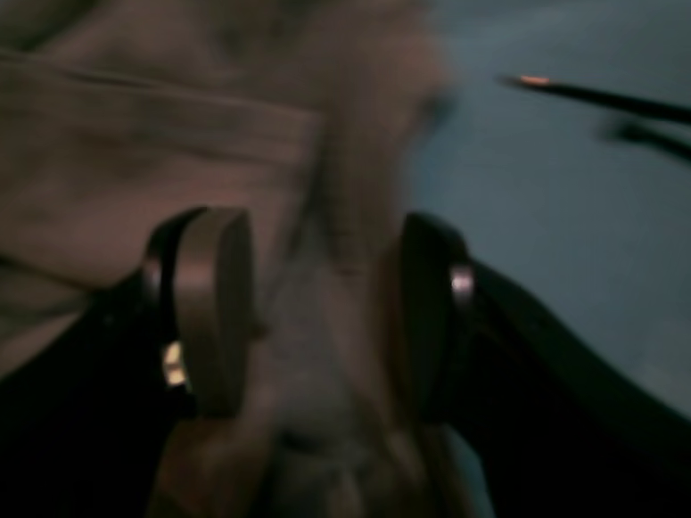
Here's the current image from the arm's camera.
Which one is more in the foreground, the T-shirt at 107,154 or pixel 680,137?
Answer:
pixel 680,137
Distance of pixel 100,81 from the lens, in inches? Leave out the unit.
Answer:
5.4
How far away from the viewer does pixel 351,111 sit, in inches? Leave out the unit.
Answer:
5.0
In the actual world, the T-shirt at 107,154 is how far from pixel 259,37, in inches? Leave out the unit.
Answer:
2.3
